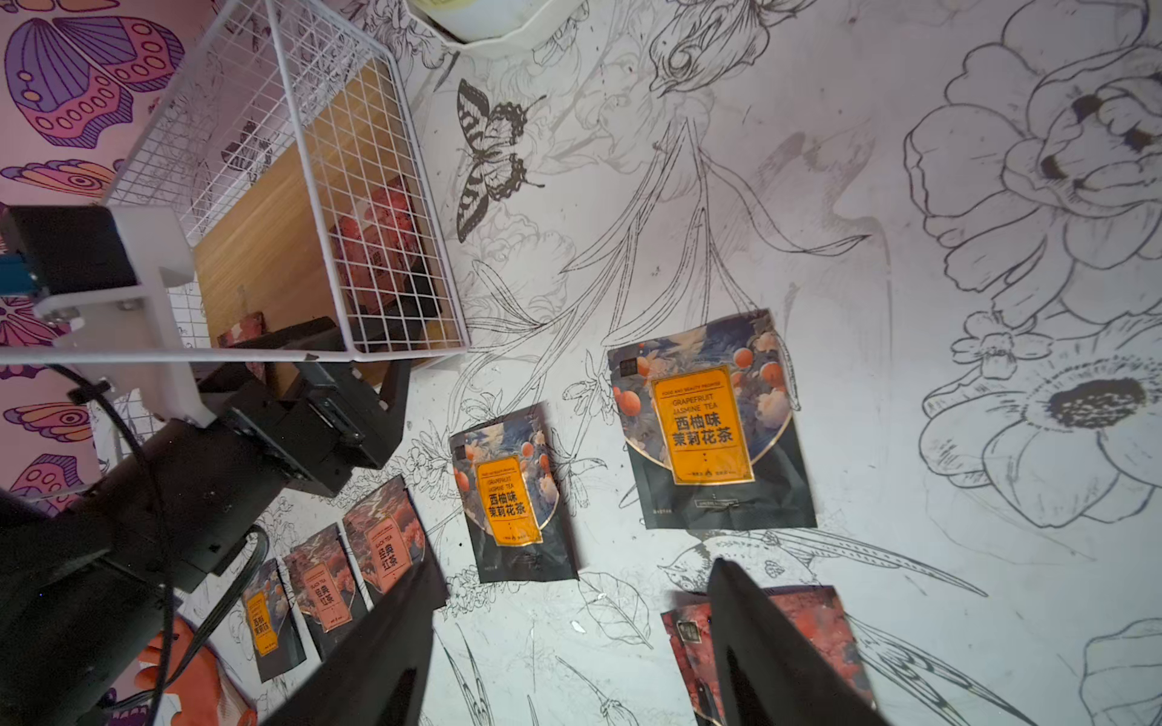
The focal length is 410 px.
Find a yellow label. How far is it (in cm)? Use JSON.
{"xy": [696, 404], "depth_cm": 19.5}
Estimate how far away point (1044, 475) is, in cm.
14.6
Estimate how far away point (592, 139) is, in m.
0.217
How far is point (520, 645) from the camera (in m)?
0.256
